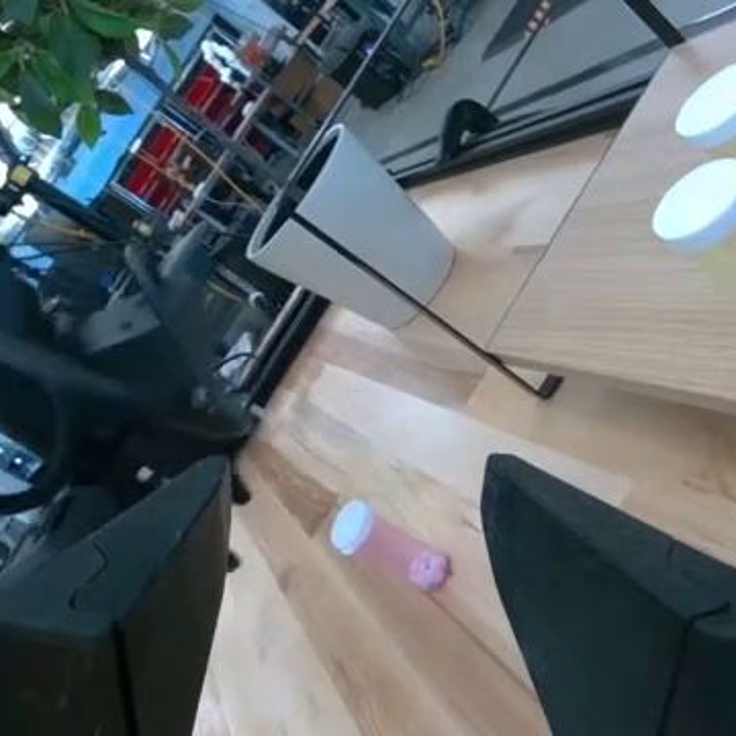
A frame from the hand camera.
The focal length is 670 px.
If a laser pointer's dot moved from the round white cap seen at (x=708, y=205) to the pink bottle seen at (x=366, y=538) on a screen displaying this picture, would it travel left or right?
Left
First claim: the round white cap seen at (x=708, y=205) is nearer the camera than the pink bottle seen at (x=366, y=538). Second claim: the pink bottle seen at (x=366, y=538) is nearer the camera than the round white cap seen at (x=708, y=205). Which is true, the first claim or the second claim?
The first claim
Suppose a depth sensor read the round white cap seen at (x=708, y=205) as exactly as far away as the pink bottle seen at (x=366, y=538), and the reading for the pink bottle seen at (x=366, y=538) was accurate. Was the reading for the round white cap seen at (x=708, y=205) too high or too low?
Too high
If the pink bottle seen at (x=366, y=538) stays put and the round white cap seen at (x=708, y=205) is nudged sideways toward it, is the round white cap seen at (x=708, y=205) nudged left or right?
Left
